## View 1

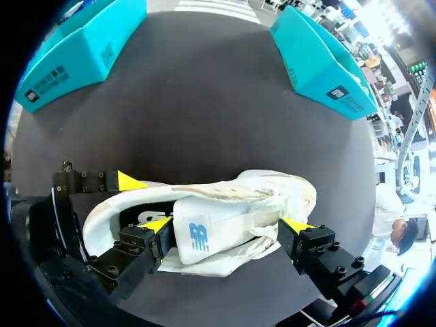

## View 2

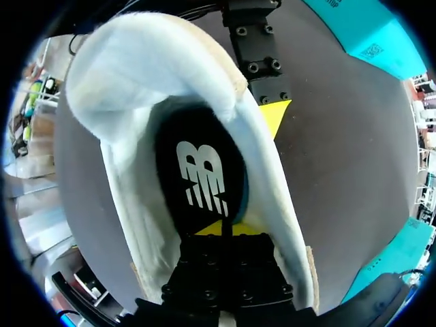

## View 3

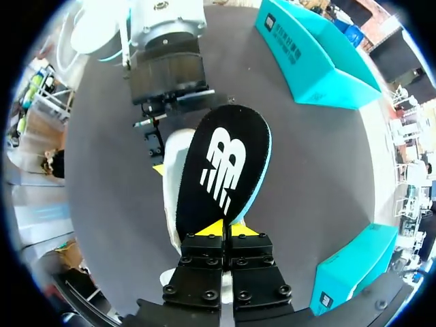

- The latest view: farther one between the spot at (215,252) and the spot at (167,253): The spot at (167,253).
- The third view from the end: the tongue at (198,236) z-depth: 9.4 centimeters.
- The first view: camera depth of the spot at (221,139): 21.5 centimeters.
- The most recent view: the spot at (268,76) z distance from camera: 28.2 centimeters.
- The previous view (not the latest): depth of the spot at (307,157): 12.8 centimeters.
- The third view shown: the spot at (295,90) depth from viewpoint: 26.4 centimeters.
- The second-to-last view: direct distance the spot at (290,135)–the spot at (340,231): 14.7 centimeters.
